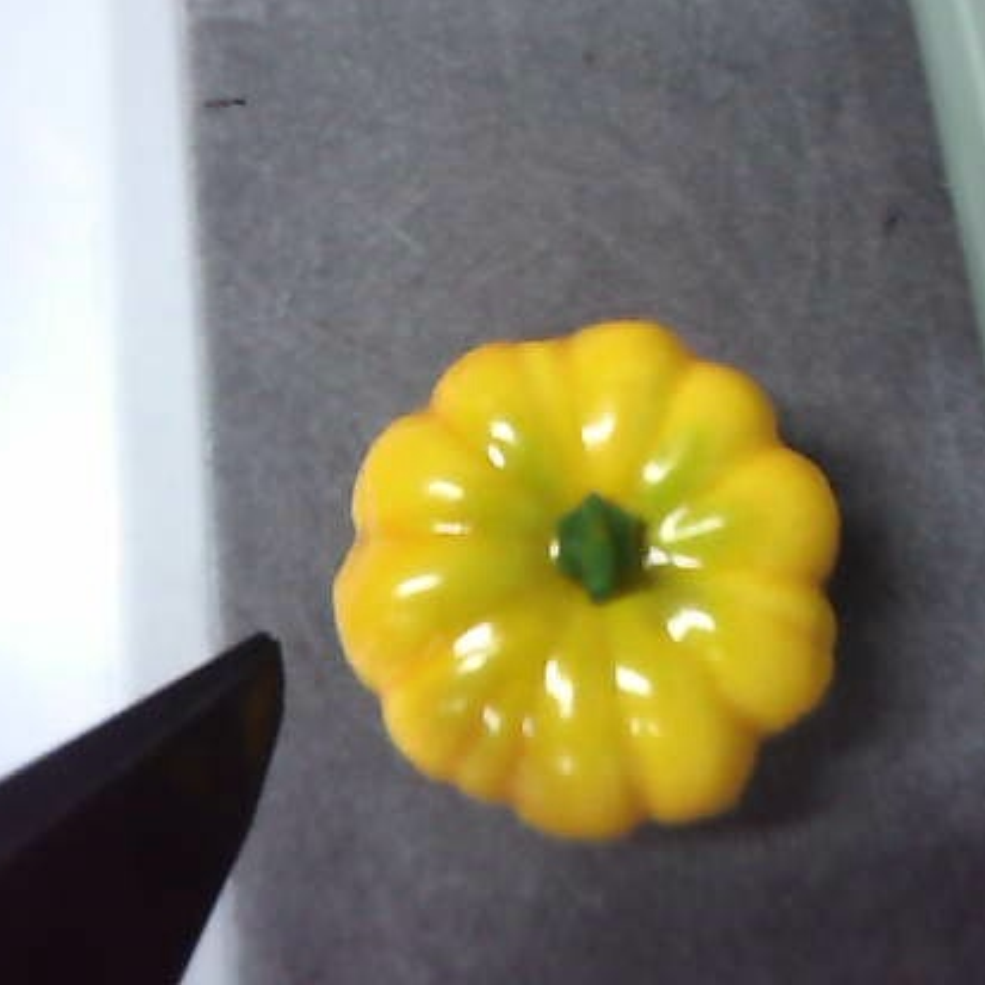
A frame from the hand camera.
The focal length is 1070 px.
Prompt: How wide must the gripper open to fit around the pumpkin? Reply in plain English.
Response: Edge to edge, the pumpkin spans 0.073 meters.

Prompt: Work out how far the pumpkin is from the camera's viewpoint. Reply in plain English.
Response: Along the camera's viewing axis, the pumpkin is 0.153 meters out.

